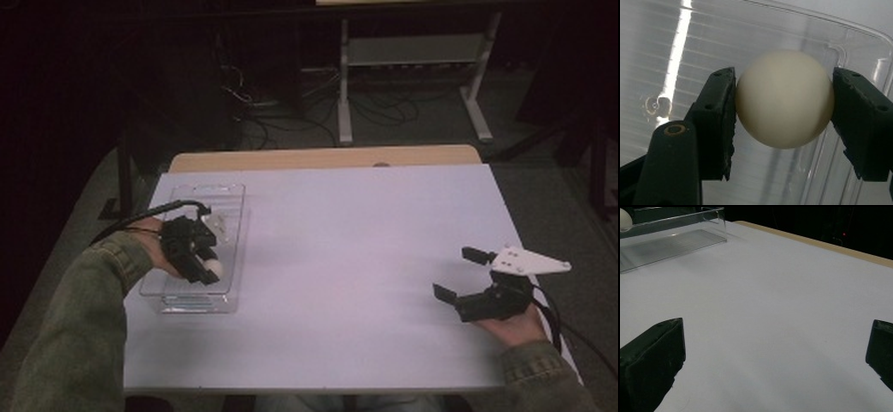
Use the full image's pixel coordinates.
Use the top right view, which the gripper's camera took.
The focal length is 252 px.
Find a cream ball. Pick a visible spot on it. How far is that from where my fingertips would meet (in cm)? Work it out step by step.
Where the fingertips would meet: at (783, 88), depth ~ 11.4 cm
Cream ball: at (784, 99), depth ~ 8.8 cm
Forward = object depth - fingertip depth = 8.8 - 11.4 = -2.6 cm
Right of the fingertips ~ -0.2 cm
Down from the fingertips ~ 0.2 cm
Total distance = sqrt(forward**2 + right**2 + down**2) = sqrt((-2.6)**2 + (-0.2)**2 + 0.2**2) = 2.6 cm
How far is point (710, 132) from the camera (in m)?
0.073
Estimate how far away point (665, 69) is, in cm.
19.3
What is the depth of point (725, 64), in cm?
19.0
